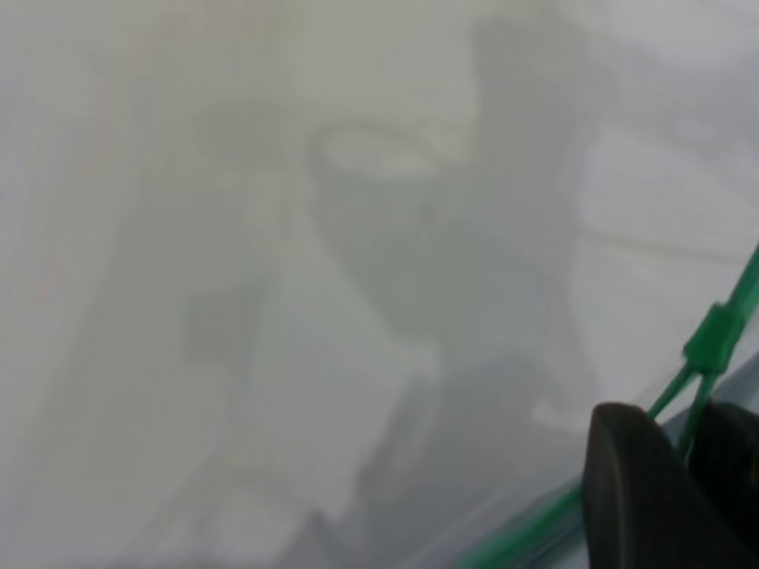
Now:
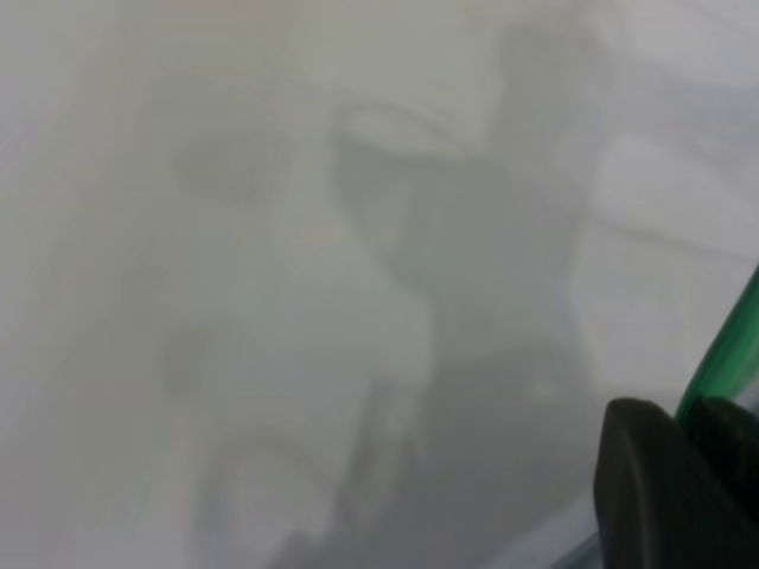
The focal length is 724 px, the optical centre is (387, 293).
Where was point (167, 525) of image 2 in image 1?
out of view
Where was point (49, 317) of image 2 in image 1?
out of view
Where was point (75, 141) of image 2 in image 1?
out of view
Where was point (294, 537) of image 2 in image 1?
out of view
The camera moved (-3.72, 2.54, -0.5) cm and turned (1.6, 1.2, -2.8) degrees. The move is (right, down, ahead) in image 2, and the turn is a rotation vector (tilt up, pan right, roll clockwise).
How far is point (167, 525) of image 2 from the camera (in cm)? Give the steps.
Same point in image 1: out of view, so can't triangulate
Depth ≈ 24.5 cm
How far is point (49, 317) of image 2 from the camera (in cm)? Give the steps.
Same point in image 1: out of view, so can't triangulate
Depth ≈ 26.5 cm
